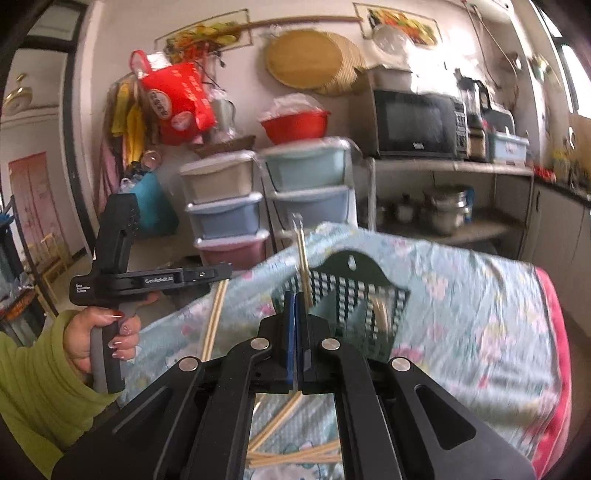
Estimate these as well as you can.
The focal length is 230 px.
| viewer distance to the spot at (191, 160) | 40.6 inches. |
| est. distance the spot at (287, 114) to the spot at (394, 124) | 15.4 inches. |
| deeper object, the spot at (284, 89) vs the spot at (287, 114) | The spot at (284, 89). |
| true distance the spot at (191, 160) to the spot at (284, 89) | 23.2 inches. |
